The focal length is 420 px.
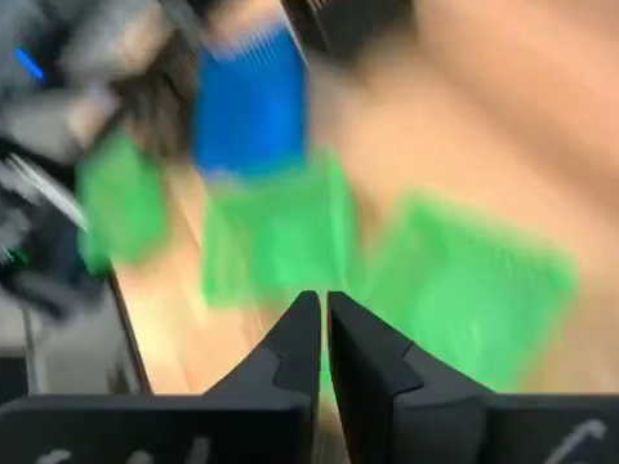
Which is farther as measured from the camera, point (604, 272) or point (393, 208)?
point (393, 208)

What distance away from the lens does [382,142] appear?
0.386 meters

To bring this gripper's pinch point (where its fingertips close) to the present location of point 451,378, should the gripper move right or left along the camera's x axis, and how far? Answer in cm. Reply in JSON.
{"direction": "right", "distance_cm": 1.7}

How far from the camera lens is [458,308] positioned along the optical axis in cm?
31.5

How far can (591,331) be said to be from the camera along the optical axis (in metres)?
0.269

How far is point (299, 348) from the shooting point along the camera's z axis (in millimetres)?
73

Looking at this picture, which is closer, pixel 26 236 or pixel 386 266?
pixel 386 266

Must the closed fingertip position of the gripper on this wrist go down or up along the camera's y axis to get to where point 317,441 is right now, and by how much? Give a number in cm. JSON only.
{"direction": "down", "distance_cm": 15.6}

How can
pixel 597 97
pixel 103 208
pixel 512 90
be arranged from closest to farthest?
pixel 597 97 < pixel 512 90 < pixel 103 208

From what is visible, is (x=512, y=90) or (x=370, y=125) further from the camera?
(x=370, y=125)

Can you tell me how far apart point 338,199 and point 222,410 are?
33.8 cm

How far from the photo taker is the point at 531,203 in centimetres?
30.5

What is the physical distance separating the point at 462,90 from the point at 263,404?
1.209ft

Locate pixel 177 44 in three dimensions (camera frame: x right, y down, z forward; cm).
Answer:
(-18.8, -26.7, 58.7)

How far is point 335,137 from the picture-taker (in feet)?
1.366

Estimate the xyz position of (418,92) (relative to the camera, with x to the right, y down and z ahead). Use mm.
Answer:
(96, -124, 377)

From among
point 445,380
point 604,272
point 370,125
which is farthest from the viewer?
point 370,125

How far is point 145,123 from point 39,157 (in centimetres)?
20.7

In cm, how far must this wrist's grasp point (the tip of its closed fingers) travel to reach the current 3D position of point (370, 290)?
21.0

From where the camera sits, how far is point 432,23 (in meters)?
0.385

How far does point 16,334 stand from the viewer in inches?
94.82

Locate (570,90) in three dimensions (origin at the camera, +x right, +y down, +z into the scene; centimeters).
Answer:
(18.6, -10.1, 30.8)

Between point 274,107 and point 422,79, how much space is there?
163 millimetres

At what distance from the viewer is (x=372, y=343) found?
0.248ft

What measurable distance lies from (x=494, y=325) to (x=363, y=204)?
0.147 meters

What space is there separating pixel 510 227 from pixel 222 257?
0.870 feet

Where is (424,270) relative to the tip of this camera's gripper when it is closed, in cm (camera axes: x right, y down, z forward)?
(8.6, 1.1, 22.6)
